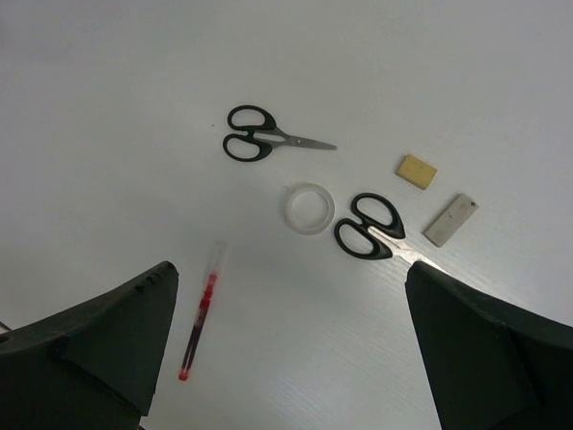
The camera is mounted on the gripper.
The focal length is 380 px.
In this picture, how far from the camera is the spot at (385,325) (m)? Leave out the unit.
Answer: 0.365
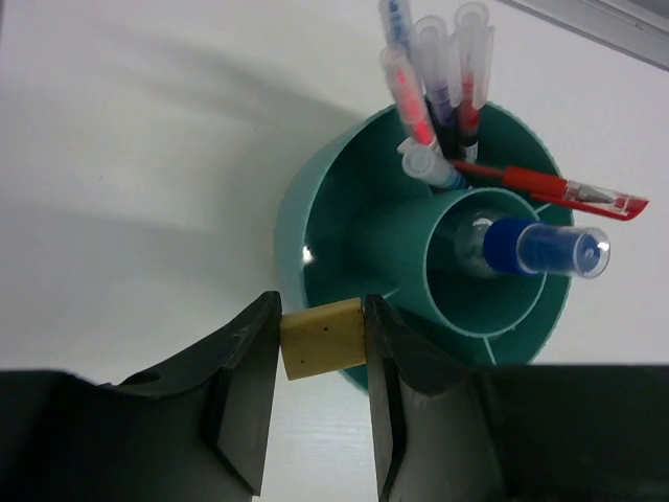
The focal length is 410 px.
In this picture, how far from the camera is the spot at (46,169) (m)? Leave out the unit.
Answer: 0.216
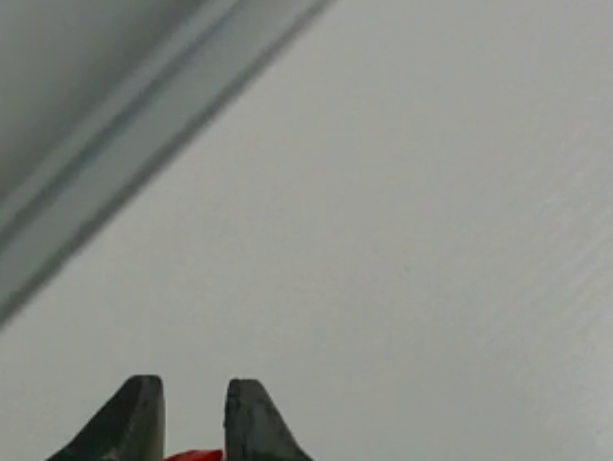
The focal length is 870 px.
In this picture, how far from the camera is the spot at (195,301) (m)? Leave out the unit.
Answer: 0.333
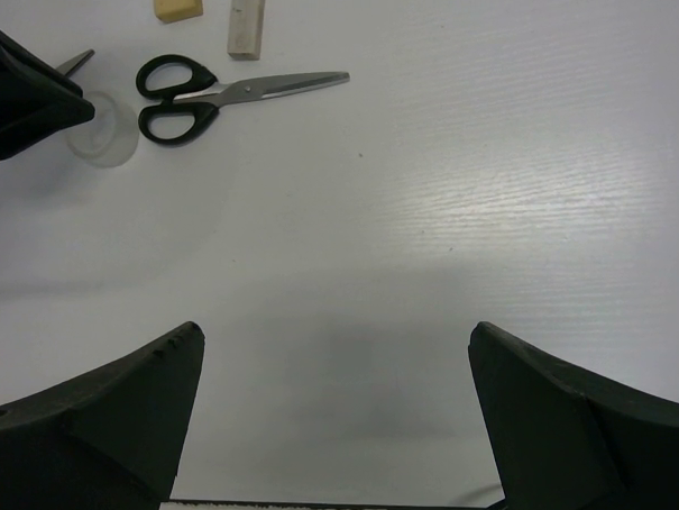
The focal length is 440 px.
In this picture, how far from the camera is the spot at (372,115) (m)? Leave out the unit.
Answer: 0.291
